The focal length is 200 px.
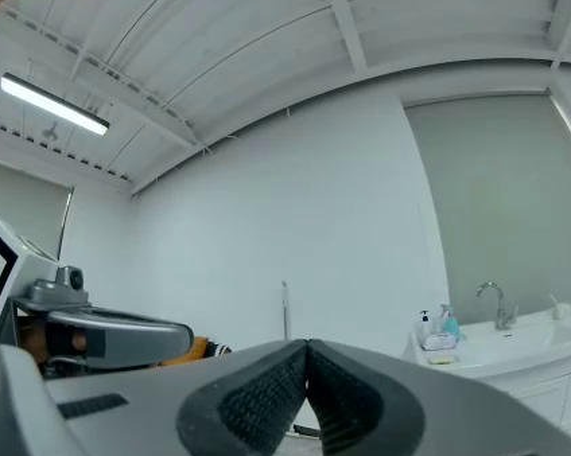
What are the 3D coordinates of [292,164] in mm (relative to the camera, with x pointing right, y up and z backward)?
(53, 510, -1610)

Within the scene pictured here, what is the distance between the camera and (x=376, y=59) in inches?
49.23

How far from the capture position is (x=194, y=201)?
2175 millimetres

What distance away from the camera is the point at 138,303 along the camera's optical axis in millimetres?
2429

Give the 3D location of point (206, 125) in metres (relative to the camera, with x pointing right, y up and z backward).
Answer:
(-0.879, 1.123, -2.100)

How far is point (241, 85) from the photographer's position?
1.654 meters

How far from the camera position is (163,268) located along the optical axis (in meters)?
2.217

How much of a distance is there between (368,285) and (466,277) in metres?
0.652

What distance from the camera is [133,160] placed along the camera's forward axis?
2592 millimetres

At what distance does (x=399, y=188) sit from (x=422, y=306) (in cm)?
72.1

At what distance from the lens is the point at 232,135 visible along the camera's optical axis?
7.026 ft

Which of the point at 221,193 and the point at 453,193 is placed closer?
the point at 453,193

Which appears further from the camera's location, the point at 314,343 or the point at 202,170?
the point at 202,170

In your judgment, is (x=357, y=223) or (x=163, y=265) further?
(x=163, y=265)

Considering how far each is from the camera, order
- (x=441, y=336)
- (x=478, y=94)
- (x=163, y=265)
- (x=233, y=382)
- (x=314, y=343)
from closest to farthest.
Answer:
(x=233, y=382) < (x=314, y=343) < (x=441, y=336) < (x=478, y=94) < (x=163, y=265)

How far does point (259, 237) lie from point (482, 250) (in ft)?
5.193

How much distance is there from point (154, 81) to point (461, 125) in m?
2.631

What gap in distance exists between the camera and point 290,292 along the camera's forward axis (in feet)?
4.402

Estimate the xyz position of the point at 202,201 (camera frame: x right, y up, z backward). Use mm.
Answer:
(-868, 286, -2093)

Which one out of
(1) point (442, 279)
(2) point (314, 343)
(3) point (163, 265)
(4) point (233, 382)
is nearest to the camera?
(4) point (233, 382)

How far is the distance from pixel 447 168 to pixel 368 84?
38.26 inches

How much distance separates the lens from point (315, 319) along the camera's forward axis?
1.204 metres

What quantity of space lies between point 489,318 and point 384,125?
149.2 centimetres
